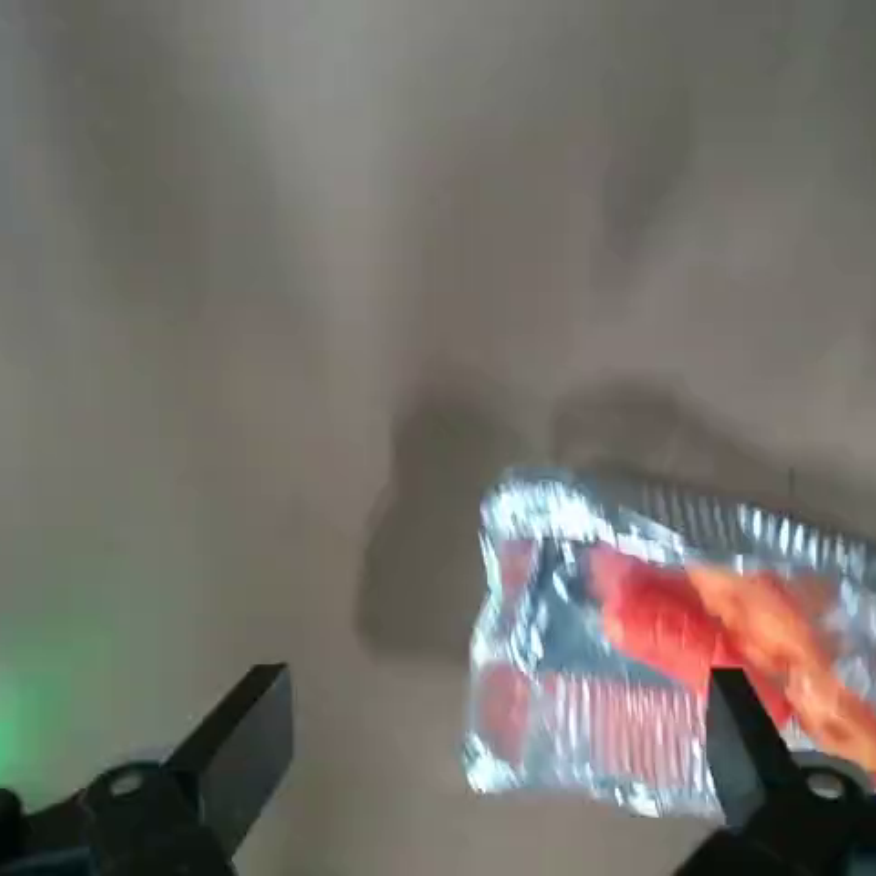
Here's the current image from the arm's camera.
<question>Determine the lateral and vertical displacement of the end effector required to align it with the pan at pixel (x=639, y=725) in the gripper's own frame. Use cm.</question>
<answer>It's 4.9 cm to the right and 8.9 cm down.</answer>
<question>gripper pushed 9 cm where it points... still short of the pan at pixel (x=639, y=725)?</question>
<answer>Yes</answer>
